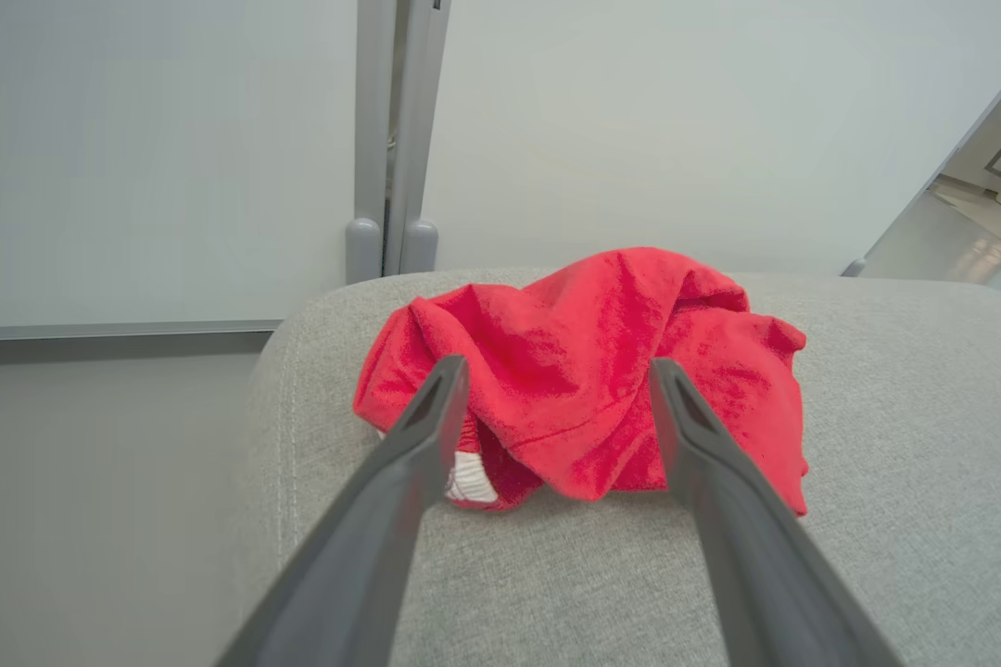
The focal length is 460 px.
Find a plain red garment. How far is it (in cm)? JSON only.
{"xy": [560, 339], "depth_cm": 18.8}
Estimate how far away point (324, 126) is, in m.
0.461
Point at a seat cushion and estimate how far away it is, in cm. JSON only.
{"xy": [971, 447], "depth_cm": 31.0}
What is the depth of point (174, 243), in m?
0.484
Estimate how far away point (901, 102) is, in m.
0.685
